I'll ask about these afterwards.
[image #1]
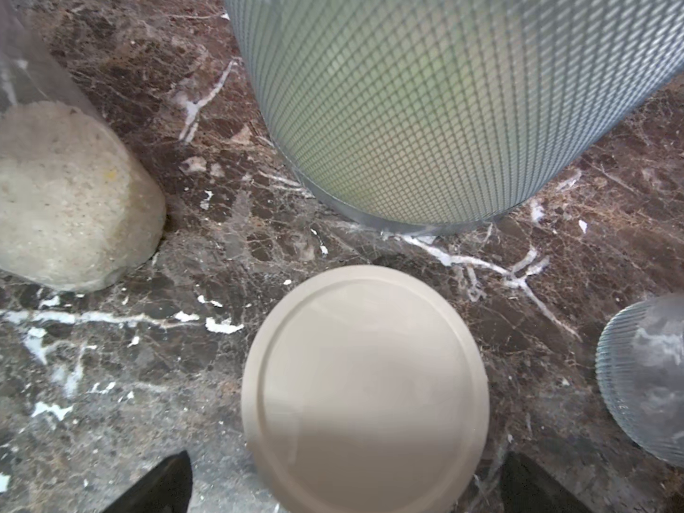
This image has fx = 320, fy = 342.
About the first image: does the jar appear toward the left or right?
left
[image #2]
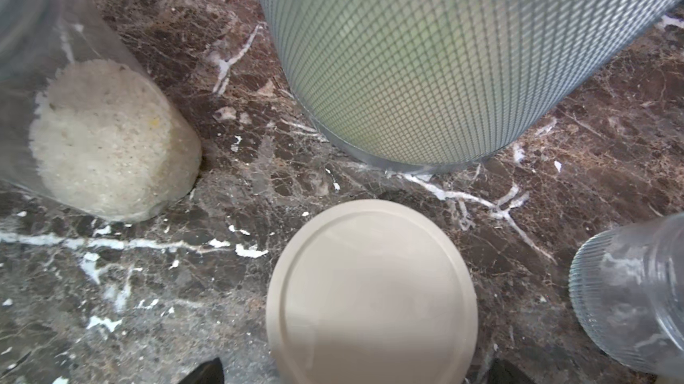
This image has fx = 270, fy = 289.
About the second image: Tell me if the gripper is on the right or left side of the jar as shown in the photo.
right
